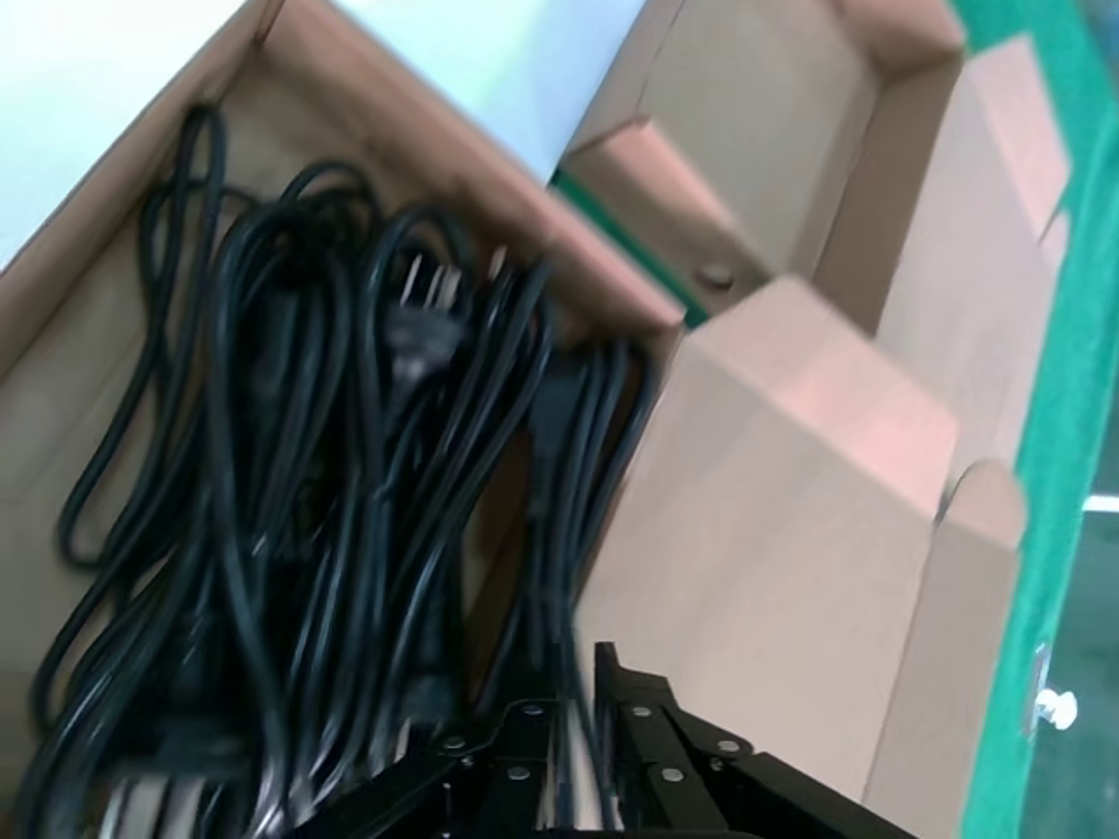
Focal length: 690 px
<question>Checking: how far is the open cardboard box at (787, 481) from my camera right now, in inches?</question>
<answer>11.4</answer>
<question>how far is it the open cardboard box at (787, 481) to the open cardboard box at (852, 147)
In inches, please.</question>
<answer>10.2</answer>
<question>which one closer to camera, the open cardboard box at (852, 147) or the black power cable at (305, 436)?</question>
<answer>black power cable</answer>
